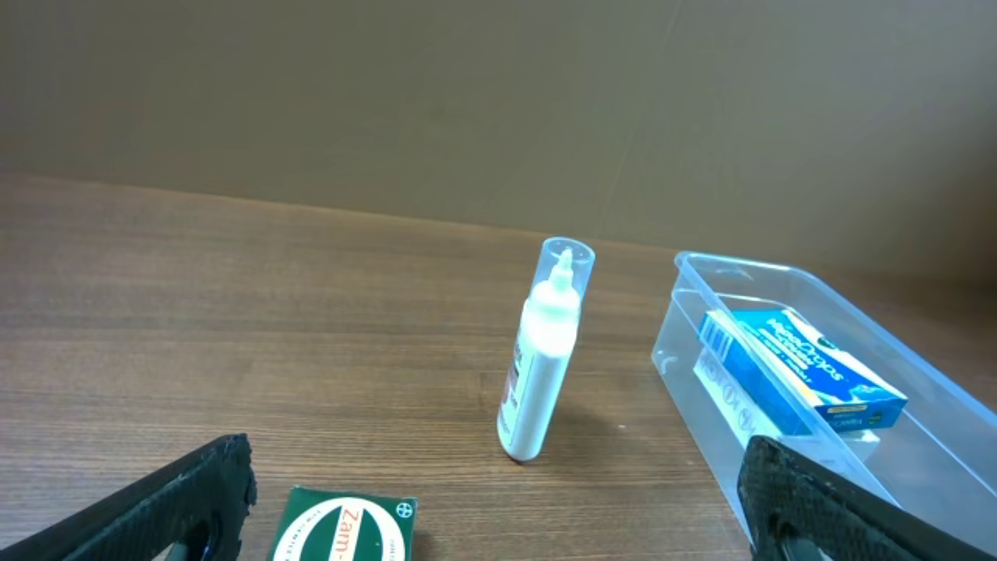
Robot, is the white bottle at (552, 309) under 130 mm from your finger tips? No
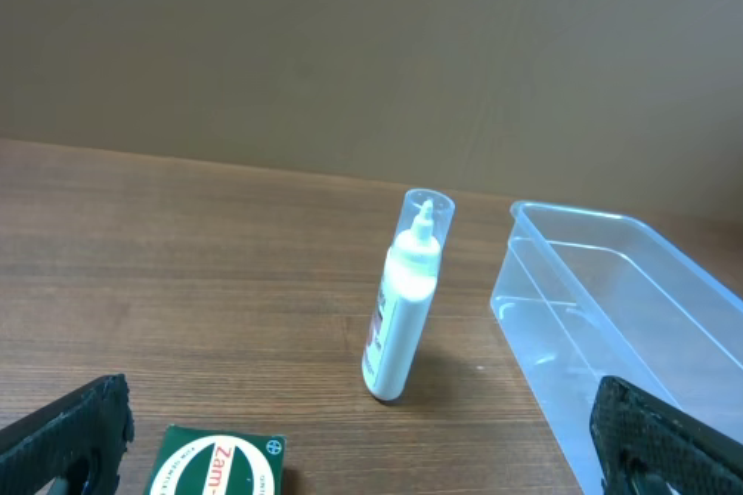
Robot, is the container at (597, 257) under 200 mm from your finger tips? No
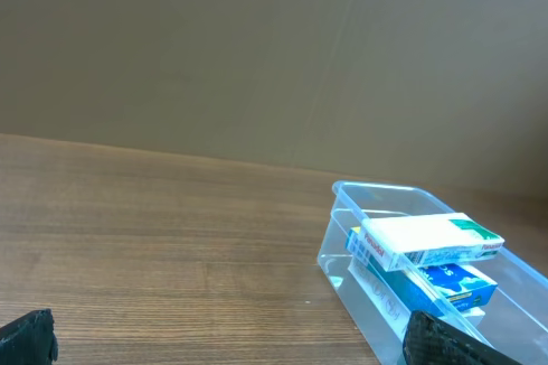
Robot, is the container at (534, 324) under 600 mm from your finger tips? Yes
